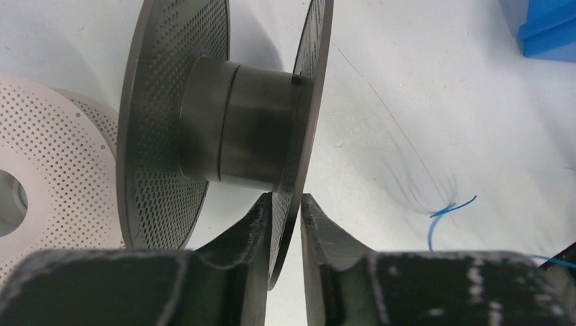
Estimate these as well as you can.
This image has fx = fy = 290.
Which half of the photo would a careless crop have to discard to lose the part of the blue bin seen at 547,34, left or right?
Right
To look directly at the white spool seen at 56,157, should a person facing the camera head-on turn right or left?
Right
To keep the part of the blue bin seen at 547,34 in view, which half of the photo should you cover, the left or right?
Left
